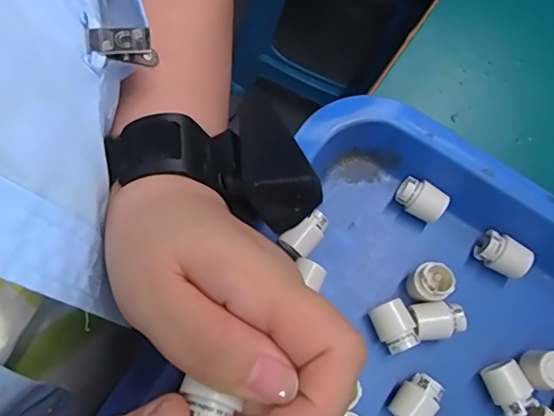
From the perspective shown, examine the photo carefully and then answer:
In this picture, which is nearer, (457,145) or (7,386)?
(7,386)

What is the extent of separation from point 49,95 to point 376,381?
224 mm

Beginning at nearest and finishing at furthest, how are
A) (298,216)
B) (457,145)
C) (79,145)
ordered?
(79,145) < (298,216) < (457,145)

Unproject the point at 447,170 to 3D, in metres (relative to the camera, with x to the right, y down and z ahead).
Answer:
(0.100, -0.022, 0.301)

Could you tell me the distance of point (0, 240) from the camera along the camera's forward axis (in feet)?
0.53

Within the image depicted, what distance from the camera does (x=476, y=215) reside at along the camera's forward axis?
1.023ft

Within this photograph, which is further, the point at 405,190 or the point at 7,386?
the point at 405,190

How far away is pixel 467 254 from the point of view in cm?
31.5

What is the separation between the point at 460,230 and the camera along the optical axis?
32.1 centimetres

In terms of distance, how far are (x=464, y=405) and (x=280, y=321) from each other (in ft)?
0.62

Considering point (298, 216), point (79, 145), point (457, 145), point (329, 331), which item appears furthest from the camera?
point (457, 145)

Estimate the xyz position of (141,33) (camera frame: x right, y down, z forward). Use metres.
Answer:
(-0.054, -0.069, 0.199)

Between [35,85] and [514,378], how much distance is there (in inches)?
10.63

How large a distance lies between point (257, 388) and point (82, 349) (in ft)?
0.52

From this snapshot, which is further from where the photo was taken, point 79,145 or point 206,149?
point 206,149

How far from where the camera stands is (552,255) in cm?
30.7

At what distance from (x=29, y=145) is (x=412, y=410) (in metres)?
0.22

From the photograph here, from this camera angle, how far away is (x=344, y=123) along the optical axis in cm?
29.5

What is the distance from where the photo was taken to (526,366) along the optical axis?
28.1 centimetres

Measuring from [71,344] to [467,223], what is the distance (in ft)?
0.80

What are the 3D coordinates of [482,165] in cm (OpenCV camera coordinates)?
(11.7, -2.4, 29.5)

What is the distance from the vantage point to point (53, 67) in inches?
6.72

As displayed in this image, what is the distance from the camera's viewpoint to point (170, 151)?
0.692 ft
